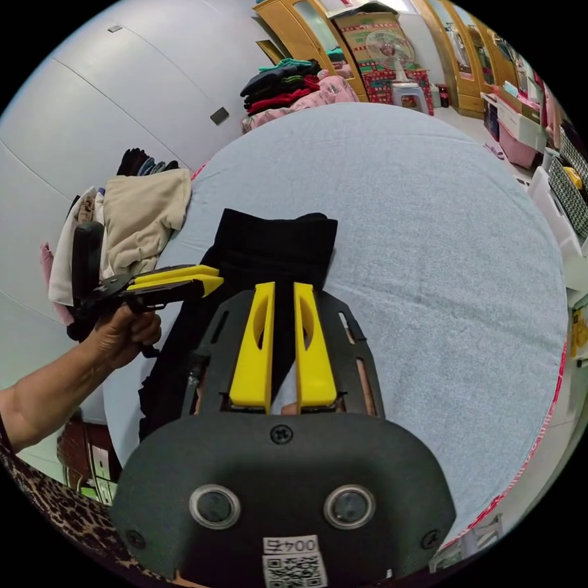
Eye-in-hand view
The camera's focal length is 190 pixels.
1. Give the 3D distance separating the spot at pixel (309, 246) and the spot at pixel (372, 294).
~3.5 inches
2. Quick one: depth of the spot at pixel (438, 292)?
~5.7 inches
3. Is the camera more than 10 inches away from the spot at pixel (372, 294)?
no
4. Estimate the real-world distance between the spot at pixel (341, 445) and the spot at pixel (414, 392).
~5.0 inches
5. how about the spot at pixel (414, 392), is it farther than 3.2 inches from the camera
yes
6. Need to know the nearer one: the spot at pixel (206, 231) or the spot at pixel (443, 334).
the spot at pixel (443, 334)
